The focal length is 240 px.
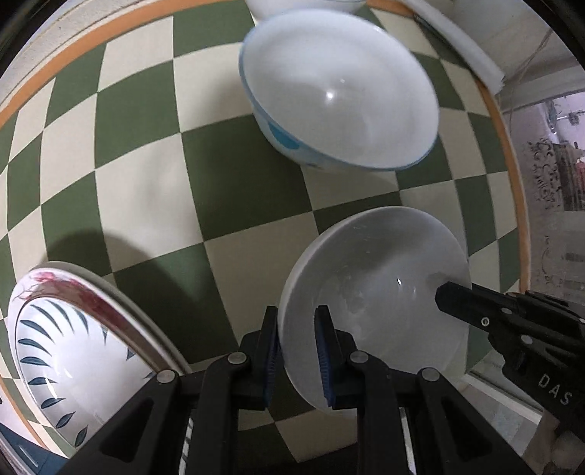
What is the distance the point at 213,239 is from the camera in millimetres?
151

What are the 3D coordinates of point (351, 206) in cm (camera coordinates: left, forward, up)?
(-4.3, 16.9, 2.3)

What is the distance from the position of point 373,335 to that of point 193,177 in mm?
161

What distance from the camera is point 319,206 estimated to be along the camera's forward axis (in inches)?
6.47

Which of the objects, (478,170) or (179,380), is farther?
(478,170)

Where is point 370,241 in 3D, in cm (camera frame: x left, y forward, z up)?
(-4.6, 13.6, -0.2)

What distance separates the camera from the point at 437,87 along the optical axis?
19.0cm

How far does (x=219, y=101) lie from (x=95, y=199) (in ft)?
0.394

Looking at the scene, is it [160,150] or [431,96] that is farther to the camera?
[160,150]

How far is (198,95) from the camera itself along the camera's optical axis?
14.5 cm

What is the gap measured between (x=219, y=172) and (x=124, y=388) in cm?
18.1

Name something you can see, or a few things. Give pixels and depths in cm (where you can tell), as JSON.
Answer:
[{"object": "green-and-cream checked table", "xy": [139, 181], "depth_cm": 13.9}, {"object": "plain white glazed ceramic dish", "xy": [374, 297], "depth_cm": 14.4}, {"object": "red flower", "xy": [45, 277]}]

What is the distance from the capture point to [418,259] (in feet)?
0.432

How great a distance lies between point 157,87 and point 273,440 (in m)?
0.323

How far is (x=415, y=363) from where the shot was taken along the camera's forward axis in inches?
4.80

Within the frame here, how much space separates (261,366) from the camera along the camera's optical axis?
2.79 inches

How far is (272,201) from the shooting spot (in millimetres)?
158

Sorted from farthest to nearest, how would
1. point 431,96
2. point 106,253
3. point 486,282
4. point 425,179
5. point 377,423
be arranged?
1. point 486,282
2. point 425,179
3. point 106,253
4. point 431,96
5. point 377,423
